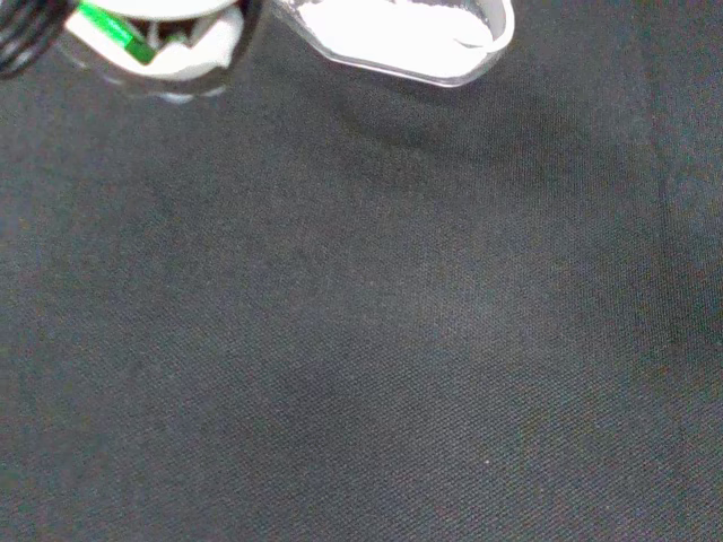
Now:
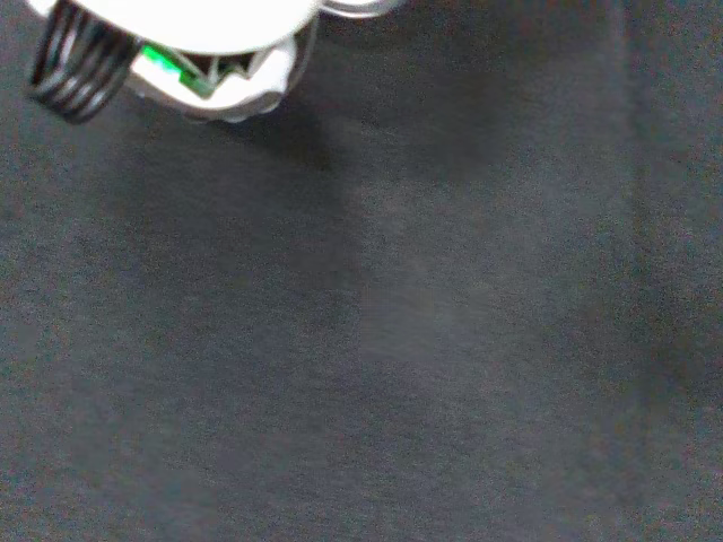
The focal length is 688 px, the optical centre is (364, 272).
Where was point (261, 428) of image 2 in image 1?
[423, 362]
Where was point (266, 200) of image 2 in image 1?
[408, 217]
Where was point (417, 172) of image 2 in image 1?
[506, 192]
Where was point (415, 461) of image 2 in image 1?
[521, 381]
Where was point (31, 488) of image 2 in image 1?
[294, 399]
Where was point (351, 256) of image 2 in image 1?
[468, 252]
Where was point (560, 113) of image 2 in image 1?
[605, 142]
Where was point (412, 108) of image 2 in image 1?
[499, 147]
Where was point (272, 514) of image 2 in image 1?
[436, 413]
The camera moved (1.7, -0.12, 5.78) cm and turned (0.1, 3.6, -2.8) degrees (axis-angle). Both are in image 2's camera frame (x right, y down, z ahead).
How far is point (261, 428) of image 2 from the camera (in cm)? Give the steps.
Match in image 1: (423, 362)
Lens distortion: small
Corrected for the turn = (423, 362) rotated by (-0.1, -3.6, 2.8) degrees = (375, 365)
Parallax in x = 375 - 261 = 114 px
Pixels from centre = 375 - 364 = 11 px
Depth = (focal length · move right - pixels from centre · move ahead) / parallax = (688 · 1.7 - 11 · 5.78) / 114 = (1169.6 - 63.58) / 114 = 1106.02 / 114 = 9.7 cm
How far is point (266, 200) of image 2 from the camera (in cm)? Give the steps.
Match in image 1: (408, 217)
Lens distortion: small
Corrected for the turn = (408, 217) rotated by (-0.1, -3.6, 2.8) degrees = (367, 219)
Parallax in x = 367 - 266 = 101 px
Pixels from centre = 367 - 364 = 3 px
Depth = (focal length · move right - pixels from centre · move ahead) / parallax = (688 · 1.7 - 3 · 5.78) / 101 = (1169.6 - 17.34) / 101 = 1152.26 / 101 = 11.4 cm
